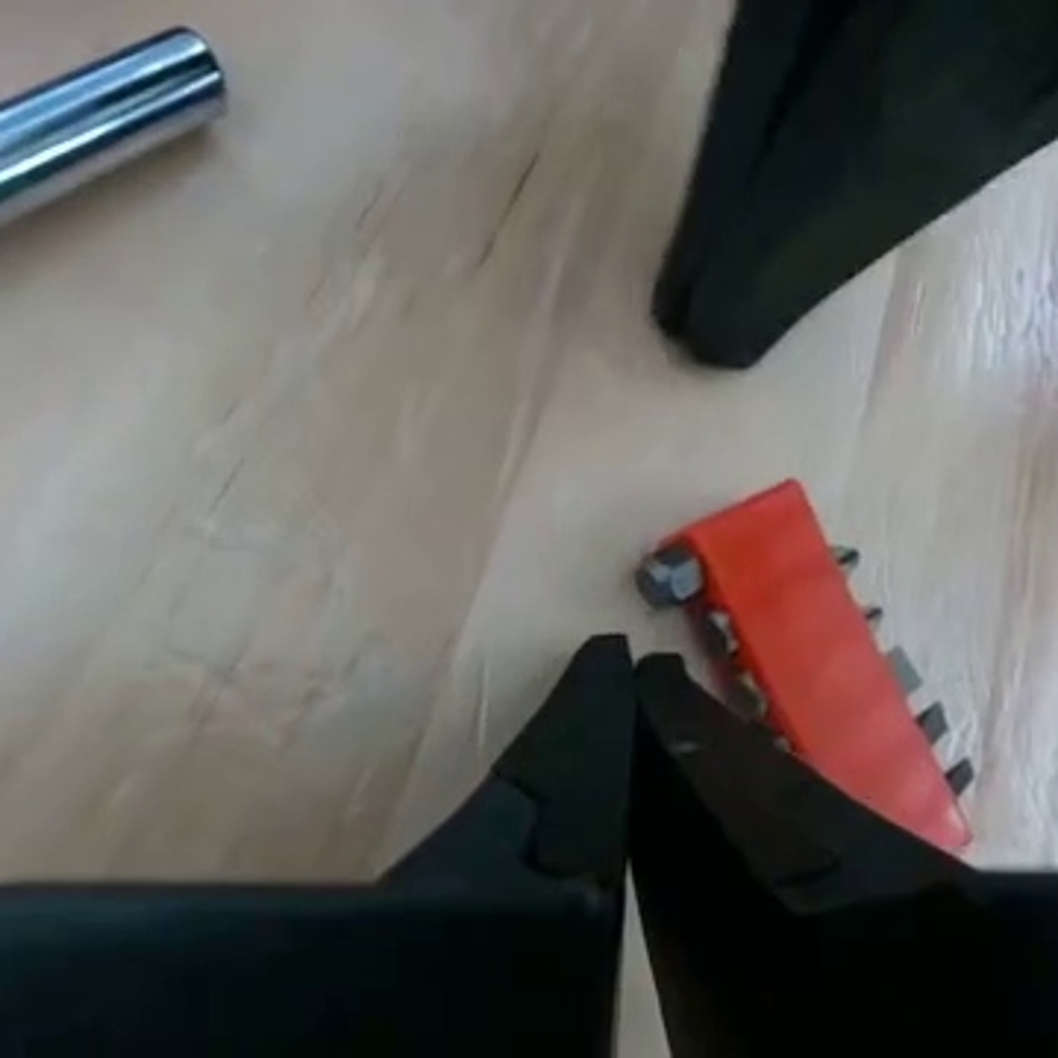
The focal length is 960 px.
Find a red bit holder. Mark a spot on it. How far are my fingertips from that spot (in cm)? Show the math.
Where the fingertips would meet: pixel (634, 704), depth ≈ 11.0 cm
Red bit holder: pixel (750, 568), depth ≈ 10.9 cm
Forward = object depth - fingertip depth = 10.9 - 11.0 = -0.1 cm
Right of the fingertips ≈ 1.3 cm
Down from the fingertips ≈ -1.6 cm
Distance = sqrt(forward^2 + right^2 + down^2) = sqrt((-0.1)^2 + 1.3^2 + (-1.6)^2) = 2.1 cm
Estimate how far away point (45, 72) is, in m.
0.097
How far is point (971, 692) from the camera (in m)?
0.129
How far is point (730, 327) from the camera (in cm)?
11.6
